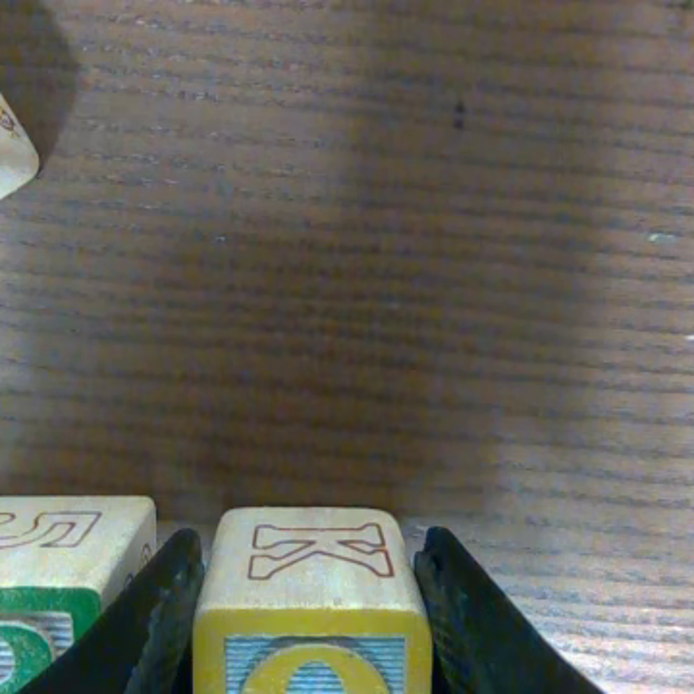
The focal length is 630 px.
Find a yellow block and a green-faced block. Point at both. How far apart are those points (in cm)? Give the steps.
Yellow block: pixel (311, 602), depth ~ 7.4 cm
Green-faced block: pixel (8, 592), depth ~ 7.6 cm
Gap across the image ~ 3.7 cm
Depth gap = 7.6 - 7.4 = 0.2 cm
Straight-line distance = sqrt(gap across the image**2 + depth gap**2) = sqrt(3.7**2 + 0.2**2) = 3.7 cm
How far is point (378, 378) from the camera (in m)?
0.104
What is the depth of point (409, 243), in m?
0.101
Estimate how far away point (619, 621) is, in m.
0.110
